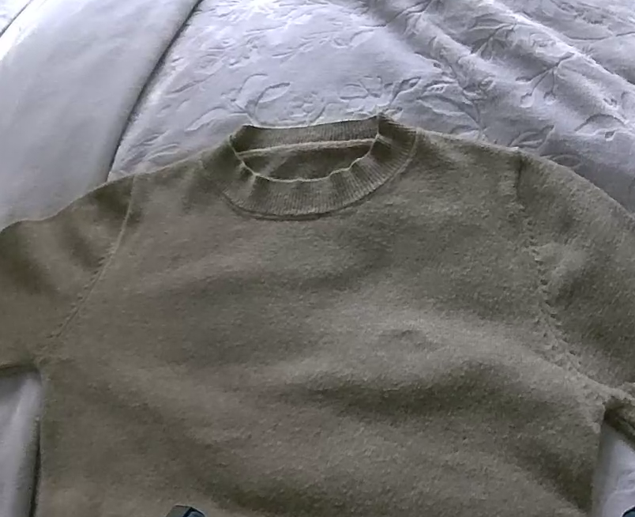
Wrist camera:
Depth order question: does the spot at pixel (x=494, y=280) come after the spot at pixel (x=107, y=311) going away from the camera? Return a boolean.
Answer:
false
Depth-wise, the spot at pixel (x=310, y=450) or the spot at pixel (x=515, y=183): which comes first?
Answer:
spot at pixel (x=310, y=450)
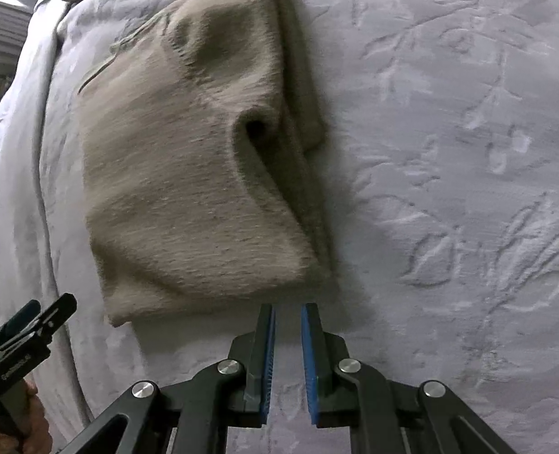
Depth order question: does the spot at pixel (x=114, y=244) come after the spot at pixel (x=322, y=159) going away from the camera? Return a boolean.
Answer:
true
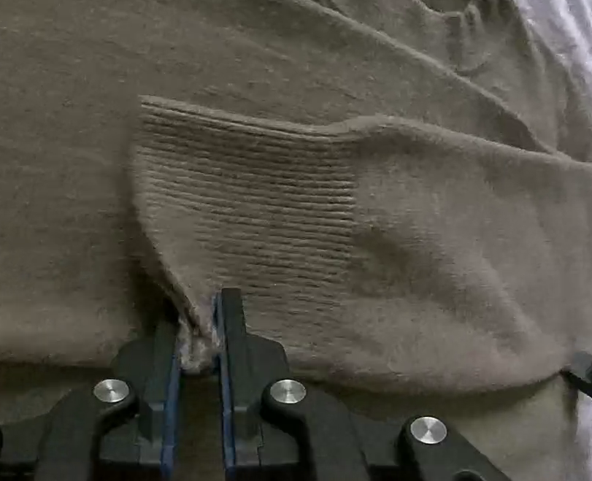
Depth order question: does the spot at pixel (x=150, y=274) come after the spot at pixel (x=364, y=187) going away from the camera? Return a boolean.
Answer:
false
